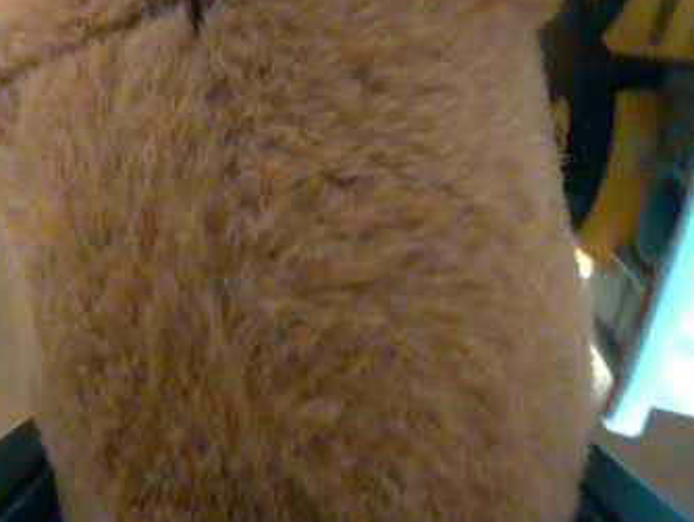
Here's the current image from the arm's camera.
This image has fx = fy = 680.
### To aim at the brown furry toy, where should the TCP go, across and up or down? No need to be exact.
Left 6 mm, then up 51 mm

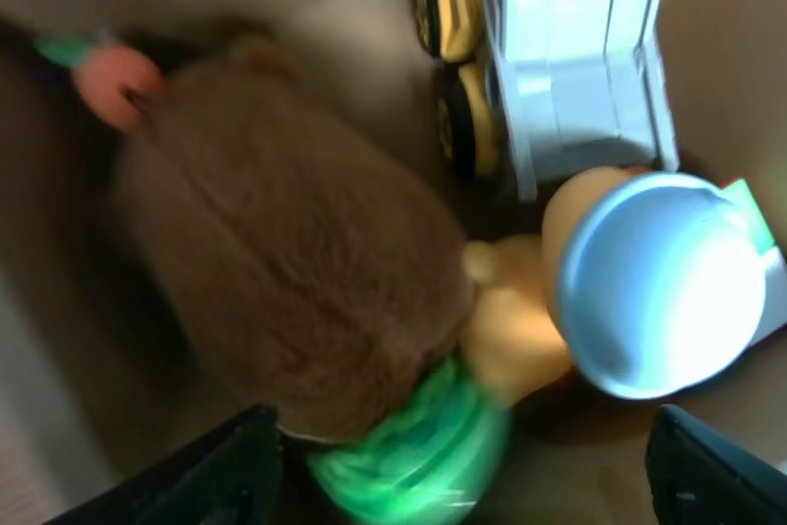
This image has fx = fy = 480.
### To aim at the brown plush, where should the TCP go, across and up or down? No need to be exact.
Left 35 mm, then up 30 mm

